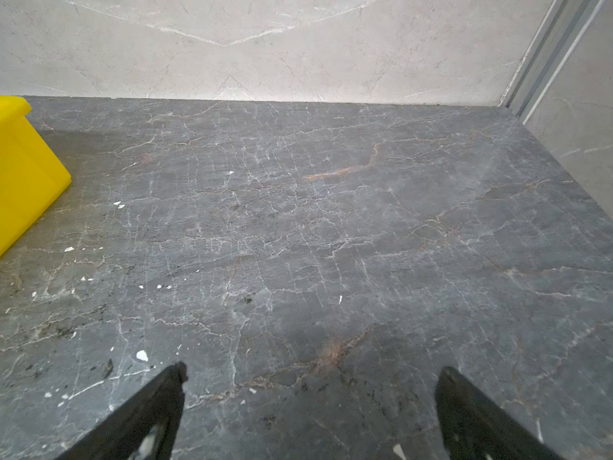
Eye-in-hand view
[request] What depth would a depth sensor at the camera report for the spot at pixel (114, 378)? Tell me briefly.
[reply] That's 15.9 cm.
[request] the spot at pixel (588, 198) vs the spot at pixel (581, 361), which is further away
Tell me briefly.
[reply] My answer is the spot at pixel (588, 198).
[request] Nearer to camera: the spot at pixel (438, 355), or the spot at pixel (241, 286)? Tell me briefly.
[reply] It's the spot at pixel (438, 355).
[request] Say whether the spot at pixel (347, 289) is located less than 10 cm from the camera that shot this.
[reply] No
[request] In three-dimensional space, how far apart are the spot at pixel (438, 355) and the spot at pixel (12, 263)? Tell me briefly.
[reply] It's about 32.9 cm.
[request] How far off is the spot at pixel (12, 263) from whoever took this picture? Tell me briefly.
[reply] It's roughly 21.2 cm from the lens.
